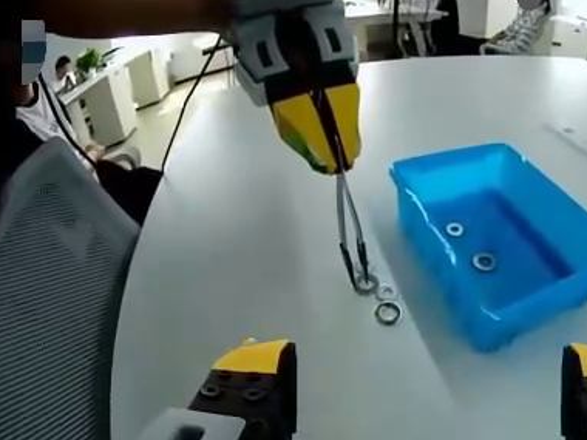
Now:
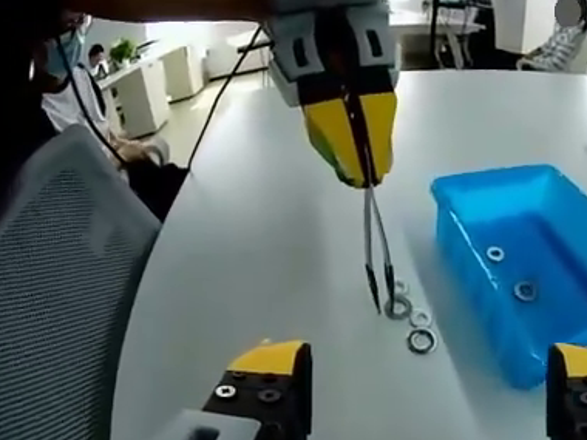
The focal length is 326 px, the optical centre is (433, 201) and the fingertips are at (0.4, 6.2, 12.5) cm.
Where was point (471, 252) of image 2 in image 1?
[431, 229]
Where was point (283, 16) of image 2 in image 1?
[245, 20]
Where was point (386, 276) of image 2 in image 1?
[359, 253]
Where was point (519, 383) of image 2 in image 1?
[483, 346]
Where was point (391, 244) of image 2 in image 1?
[362, 224]
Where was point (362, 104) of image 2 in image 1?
[328, 96]
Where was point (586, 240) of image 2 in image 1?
[540, 211]
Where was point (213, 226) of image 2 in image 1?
[190, 229]
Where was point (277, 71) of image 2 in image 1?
[243, 73]
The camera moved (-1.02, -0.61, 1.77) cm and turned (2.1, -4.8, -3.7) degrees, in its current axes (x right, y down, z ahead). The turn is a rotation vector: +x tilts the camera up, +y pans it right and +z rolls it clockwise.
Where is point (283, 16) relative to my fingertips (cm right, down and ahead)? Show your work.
In image 1: (245, 20)
Lens distortion: too large to triangulate
Depth ≈ 16.5 cm
Right of the camera ≈ -9.4 cm
Down from the camera ≈ -11.6 cm
From the fingertips = (right, down, depth) − fingertips = (-9.4, -11.6, 16.5) − (0.4, 6.2, 12.5) = (-9.8, -17.8, 4.0) cm
Between the fingers? no
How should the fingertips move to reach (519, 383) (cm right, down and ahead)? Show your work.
In image 1: (483, 346)
Lens distortion: too large to triangulate
Depth ≈ 16.3 cm
Right of the camera ≈ 5.0 cm
Down from the camera ≈ 10.6 cm
From the fingertips = (right, down, depth) − fingertips = (5.0, 10.6, 16.3) − (0.4, 6.2, 12.5) = (4.6, 4.4, 3.8) cm
Between the fingers? no
